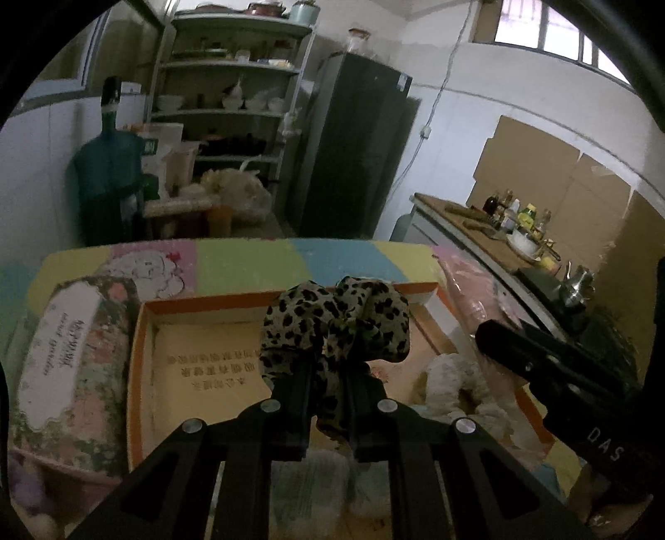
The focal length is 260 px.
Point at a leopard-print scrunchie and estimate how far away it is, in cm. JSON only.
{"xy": [336, 324], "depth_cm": 10.6}
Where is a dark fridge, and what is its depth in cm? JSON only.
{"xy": [357, 145], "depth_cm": 160.7}
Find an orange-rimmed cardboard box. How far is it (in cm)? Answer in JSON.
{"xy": [141, 353], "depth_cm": 13.4}
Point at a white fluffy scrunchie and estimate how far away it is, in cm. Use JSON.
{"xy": [457, 386], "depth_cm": 18.5}
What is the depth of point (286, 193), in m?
2.017
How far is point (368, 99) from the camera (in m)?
1.361
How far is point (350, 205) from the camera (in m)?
1.959
